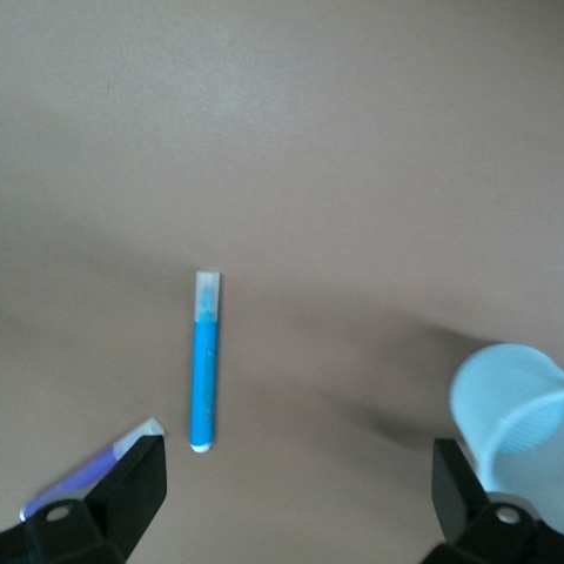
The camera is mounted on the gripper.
Suppose a hand presses on the camera-view left side of the pale blue cup and shoves it sideways; will the pale blue cup go away from the gripper or toward the gripper?
away from the gripper
I want a half-size crop that includes the pale blue cup. Which half do I discard, left or right?
left
If my eyes are on the purple marker @ (85, 477) and I'm where the camera is, should I glance left or right to spot the blue marker @ (203, 362)?
right
If this image were rotated 180 degrees, which side of the gripper would the blue marker @ (203, 362) be on, right or left?
right
If this image were a map with north pointing down, which of the blue marker @ (203, 362) or the purple marker @ (85, 477) would lie further north?
the purple marker
